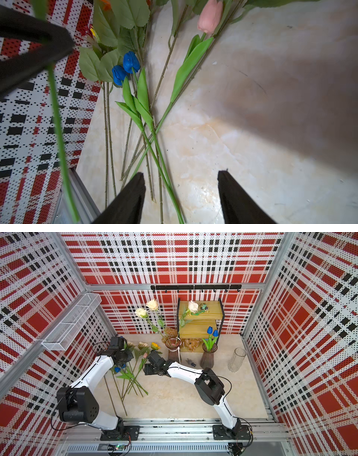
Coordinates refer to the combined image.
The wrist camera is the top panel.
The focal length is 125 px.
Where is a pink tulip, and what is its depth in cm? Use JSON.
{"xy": [210, 16], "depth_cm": 18.7}
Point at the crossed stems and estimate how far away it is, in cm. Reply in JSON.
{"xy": [155, 140], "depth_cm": 23.3}
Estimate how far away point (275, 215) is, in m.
0.15
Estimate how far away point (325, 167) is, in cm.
13.2
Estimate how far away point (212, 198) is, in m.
0.18
